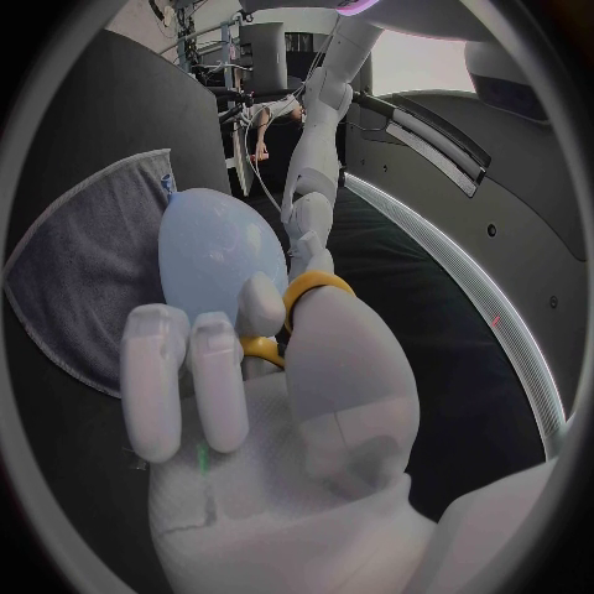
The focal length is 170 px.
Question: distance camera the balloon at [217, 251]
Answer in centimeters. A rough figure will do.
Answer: 16 cm

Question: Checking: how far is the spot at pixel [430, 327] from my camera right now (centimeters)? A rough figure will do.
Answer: 88 cm

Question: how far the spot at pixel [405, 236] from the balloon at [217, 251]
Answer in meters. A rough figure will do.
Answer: 2.06 m

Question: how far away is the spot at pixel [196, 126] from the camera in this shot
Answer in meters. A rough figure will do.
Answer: 0.32 m

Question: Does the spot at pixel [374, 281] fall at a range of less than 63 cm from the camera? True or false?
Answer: false

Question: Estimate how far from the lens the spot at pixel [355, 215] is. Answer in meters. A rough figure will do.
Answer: 1.92 m

